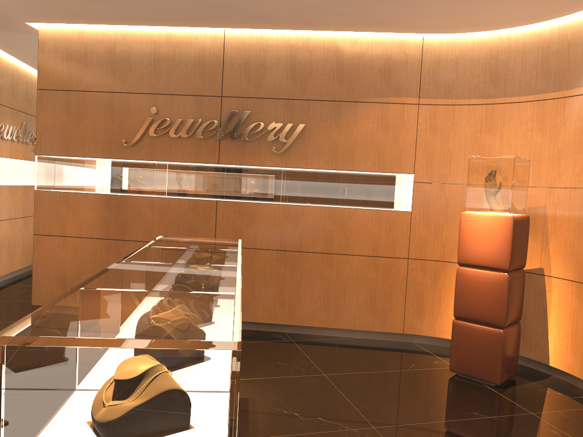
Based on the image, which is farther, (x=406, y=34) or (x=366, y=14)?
(x=406, y=34)

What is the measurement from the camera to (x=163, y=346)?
4.14ft

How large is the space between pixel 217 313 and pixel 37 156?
5136 mm

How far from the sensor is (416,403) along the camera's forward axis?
12.9 ft

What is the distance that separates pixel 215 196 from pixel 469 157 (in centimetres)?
271

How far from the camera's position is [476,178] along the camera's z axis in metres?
4.47

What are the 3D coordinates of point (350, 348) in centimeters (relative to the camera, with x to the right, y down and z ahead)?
(62, 135, 525)

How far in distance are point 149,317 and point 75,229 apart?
4.82 metres

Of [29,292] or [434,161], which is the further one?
[29,292]

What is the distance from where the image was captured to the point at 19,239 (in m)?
8.03

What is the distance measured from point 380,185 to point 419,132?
0.70 metres

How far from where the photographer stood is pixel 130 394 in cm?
126

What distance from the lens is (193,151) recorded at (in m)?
5.64

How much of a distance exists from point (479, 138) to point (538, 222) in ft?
3.42

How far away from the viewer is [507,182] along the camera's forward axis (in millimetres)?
4290

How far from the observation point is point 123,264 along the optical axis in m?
2.34

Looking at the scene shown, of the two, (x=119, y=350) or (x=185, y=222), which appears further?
(x=185, y=222)

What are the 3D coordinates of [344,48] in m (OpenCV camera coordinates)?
(0.57, -1.83, 5.43)

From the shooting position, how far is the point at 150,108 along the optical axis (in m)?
5.66

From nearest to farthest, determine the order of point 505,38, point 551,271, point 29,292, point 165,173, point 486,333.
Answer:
1. point 486,333
2. point 551,271
3. point 505,38
4. point 165,173
5. point 29,292

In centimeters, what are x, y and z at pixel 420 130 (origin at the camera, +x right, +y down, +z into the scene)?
(138, -94, 541)

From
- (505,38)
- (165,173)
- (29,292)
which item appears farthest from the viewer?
(29,292)

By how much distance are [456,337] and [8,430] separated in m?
4.02
